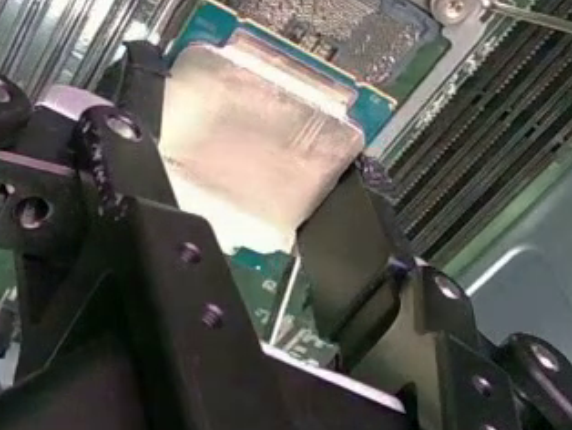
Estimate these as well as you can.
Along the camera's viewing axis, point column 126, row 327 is 8 cm out.
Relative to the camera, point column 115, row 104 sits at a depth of 12 cm.
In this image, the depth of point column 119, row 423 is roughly 7 cm.
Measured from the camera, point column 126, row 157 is 10 cm away.
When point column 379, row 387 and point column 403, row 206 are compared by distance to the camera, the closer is point column 379, row 387.
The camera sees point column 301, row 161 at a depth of 15 cm.
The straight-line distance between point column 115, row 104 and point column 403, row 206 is 12 cm.
